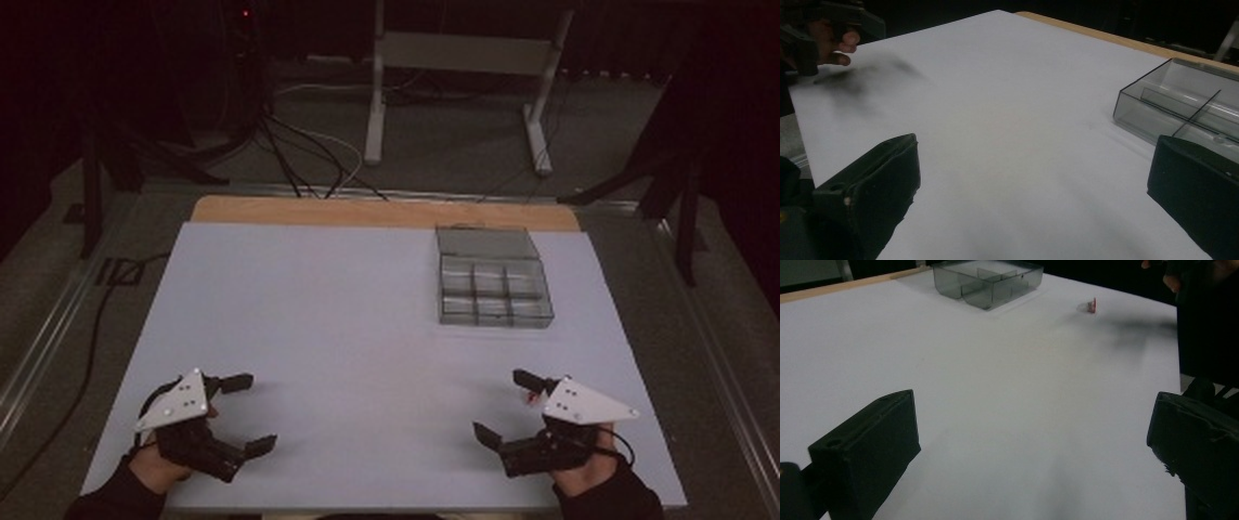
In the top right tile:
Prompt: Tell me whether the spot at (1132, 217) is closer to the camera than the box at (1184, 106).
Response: yes

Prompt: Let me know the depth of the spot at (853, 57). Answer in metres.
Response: 0.439

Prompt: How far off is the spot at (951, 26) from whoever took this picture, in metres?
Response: 0.559

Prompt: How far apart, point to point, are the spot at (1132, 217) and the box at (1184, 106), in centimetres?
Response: 18.1

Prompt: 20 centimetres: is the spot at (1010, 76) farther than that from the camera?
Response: yes

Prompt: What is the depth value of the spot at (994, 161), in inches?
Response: 9.3

